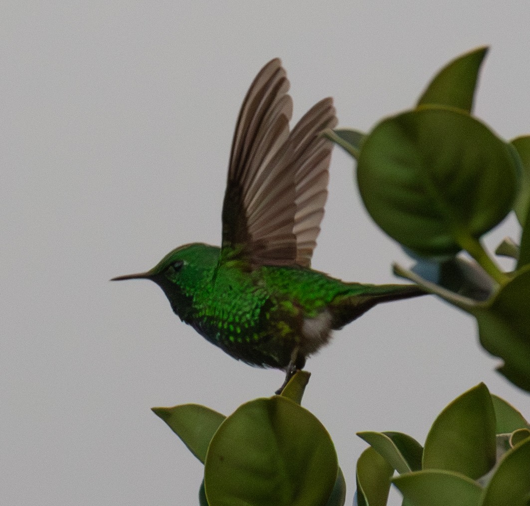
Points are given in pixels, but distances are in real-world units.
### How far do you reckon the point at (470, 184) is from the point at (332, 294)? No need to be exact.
13 cm

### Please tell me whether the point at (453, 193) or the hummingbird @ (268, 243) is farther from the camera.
the hummingbird @ (268, 243)

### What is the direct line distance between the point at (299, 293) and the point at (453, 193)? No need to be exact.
14 cm

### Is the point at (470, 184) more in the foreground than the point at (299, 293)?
yes

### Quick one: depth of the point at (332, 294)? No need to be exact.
33 cm

